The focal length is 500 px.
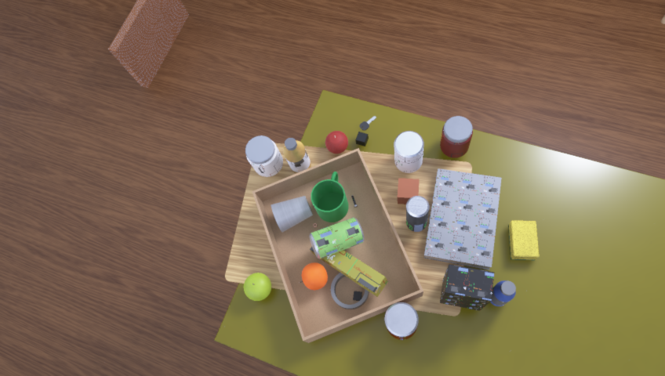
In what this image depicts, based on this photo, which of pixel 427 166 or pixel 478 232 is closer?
pixel 478 232

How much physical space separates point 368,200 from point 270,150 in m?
0.29

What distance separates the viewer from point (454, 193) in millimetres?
1260

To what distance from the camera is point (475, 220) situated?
4.029 feet

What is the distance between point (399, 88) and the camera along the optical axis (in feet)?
7.98

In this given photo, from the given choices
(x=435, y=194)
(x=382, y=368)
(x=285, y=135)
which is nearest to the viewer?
(x=382, y=368)

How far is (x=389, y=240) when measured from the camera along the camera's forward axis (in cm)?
126.8

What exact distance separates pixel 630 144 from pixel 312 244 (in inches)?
67.03

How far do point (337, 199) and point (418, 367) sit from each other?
46.3 cm

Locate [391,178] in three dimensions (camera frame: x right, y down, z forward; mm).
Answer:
(159, -24, 1330)

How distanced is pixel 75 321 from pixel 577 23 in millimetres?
2752

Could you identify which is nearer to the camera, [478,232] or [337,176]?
[478,232]

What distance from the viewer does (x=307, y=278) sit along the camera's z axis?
1.20 metres

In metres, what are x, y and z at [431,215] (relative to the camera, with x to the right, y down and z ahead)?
(0.250, 0.068, 1.248)

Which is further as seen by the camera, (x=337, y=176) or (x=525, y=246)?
(x=337, y=176)

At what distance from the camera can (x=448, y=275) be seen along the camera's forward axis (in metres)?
1.06

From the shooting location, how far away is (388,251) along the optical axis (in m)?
1.26

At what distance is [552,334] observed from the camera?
1.14 metres

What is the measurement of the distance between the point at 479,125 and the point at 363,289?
1.35 metres

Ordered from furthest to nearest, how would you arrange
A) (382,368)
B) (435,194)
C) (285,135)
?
(285,135) > (435,194) > (382,368)

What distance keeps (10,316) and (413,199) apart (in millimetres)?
2086

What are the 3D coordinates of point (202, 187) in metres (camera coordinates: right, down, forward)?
(-0.624, -0.002, 2.382)

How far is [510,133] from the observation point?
2.27 m
